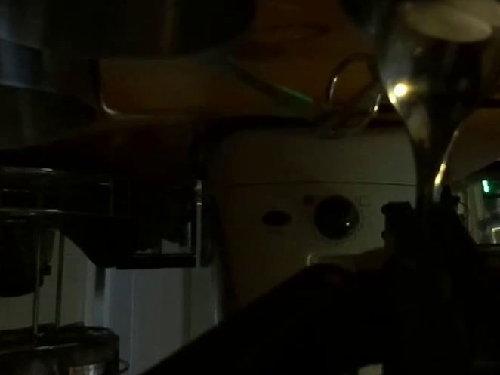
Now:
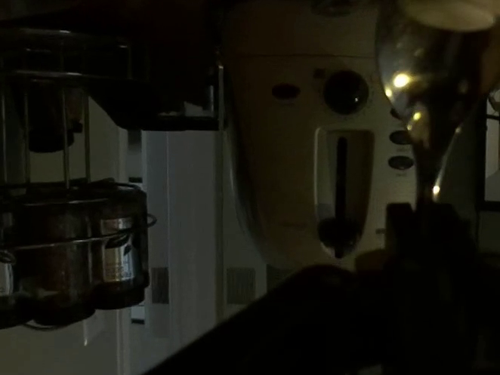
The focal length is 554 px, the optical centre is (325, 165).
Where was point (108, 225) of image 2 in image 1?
[77, 373]
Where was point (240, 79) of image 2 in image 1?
[229, 208]
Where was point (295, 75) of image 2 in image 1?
[285, 201]
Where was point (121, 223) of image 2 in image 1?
[91, 370]
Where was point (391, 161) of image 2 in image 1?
hidden
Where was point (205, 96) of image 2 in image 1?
[182, 232]
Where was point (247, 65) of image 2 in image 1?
[236, 194]
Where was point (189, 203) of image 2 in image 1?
[153, 353]
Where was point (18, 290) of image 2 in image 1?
out of view
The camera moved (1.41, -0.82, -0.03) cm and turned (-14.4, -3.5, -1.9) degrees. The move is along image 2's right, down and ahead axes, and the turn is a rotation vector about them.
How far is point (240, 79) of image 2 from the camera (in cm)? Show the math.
Same point in image 1: (229, 208)
Lens distortion: small
Corrected for the turn = (229, 208) rotated by (14.4, 3.5, 1.9) degrees = (264, 65)
Disparity in x = 264 − 240 = 24 px
Pixels from centre = 264 − 325 = -61 px
Depth = (focal length × move right − pixels from centre × move ahead) ÷ disparity = (554 × 1.41 − (-61) × (-0.03)) ÷ 24 = (781.14 − 1.83) ÷ 24 = 779.31 ÷ 24 = 32.5 cm
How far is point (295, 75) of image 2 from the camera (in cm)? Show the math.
Same point in image 1: (285, 201)
Lens distortion: small
Corrected for the turn = (285, 201) rotated by (14.4, 3.5, 1.9) degrees = (320, 60)
Disparity in x = 320 − 295 = 25 px
Pixels from centre = 320 − 325 = -5 px
Depth = (focal length × move right − pixels from centre × move ahead) ÷ disparity = (554 × 1.41 − (-5) × (-0.03)) ÷ 25 = (781.14 − 0.15) ÷ 25 = 780.99 ÷ 25 = 31.2 cm
